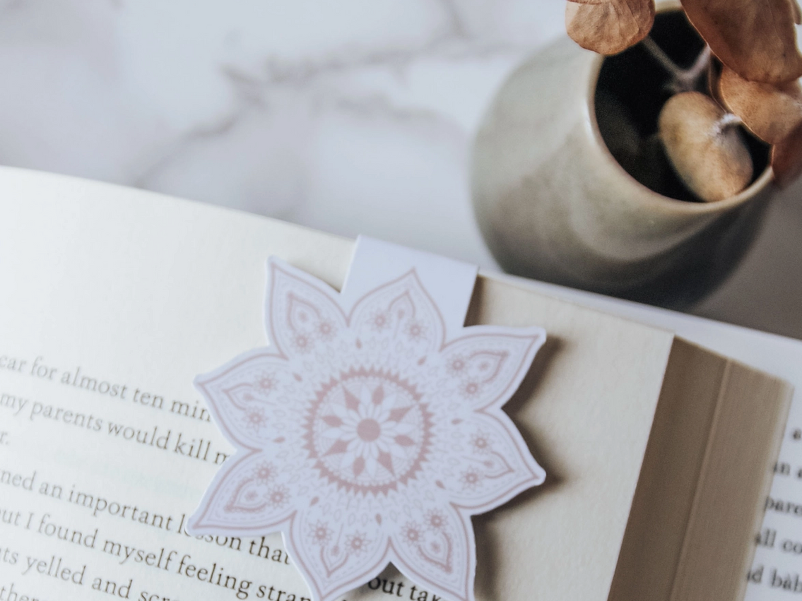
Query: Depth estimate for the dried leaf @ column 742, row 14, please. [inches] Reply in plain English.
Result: Looking through the camera, the dried leaf @ column 742, row 14 is about 6.9 inches away.
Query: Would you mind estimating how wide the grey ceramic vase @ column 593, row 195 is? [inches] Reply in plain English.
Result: The width of the grey ceramic vase @ column 593, row 195 is 1.9 inches.
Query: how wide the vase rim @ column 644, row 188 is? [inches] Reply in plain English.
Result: For the vase rim @ column 644, row 188, the width is 1.3 inches.
